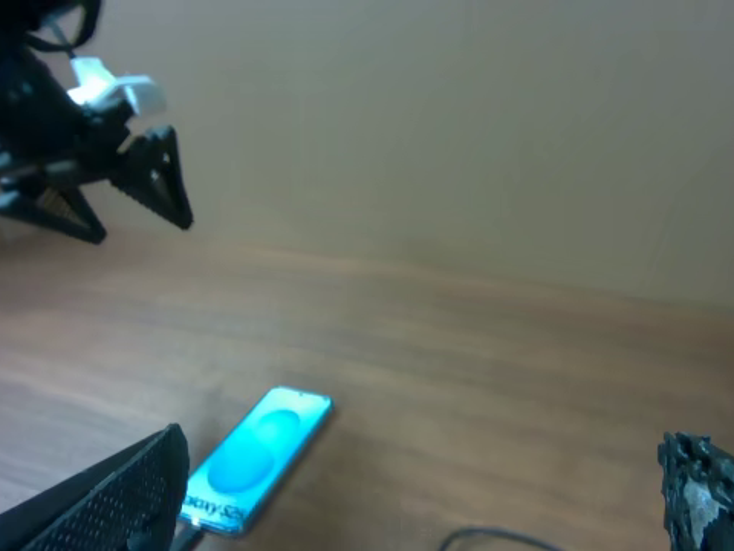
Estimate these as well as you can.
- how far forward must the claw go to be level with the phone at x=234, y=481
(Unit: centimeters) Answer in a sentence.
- The axial distance from the jaws to the phone at x=234, y=481 is 20.6 centimeters.
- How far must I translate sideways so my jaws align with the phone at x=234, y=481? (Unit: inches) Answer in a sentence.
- The left/right displacement of the phone at x=234, y=481 relative to the tool tip is 5.9 inches to the left.
